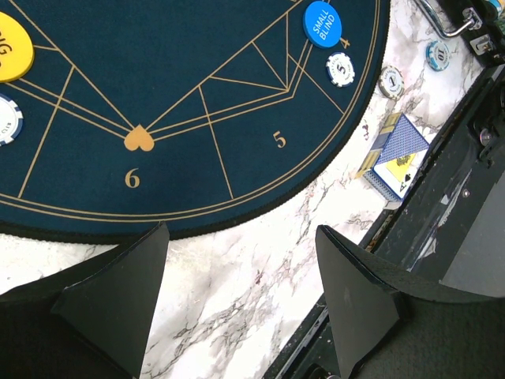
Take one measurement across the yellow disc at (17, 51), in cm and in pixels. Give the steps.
True size: about 4.0 cm
Edges: (17, 22), (17, 78)
Size in the image = 78 - 22 = 56 px
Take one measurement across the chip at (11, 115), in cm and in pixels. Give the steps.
True size: about 3.0 cm
Edges: (11, 99), (11, 141)
Size in the image = 141 - 99 = 42 px
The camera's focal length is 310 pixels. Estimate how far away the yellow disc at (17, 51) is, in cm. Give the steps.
Distance = focal length * true size / size in the image = 310 * 4.0 / 56 = 22.1 cm
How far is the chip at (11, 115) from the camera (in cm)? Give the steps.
Distance = focal length * true size / size in the image = 310 * 3.0 / 42 = 22.1 cm
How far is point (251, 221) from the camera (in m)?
0.310
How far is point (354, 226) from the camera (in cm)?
37.1
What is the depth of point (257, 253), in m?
0.314
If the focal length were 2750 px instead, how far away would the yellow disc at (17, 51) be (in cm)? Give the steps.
Distance = focal length * true size / size in the image = 2750 * 4.0 / 56 = 196.4 cm
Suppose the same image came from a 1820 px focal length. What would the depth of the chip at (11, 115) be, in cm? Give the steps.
Distance = focal length * true size / size in the image = 1820 * 3.0 / 42 = 130.0 cm
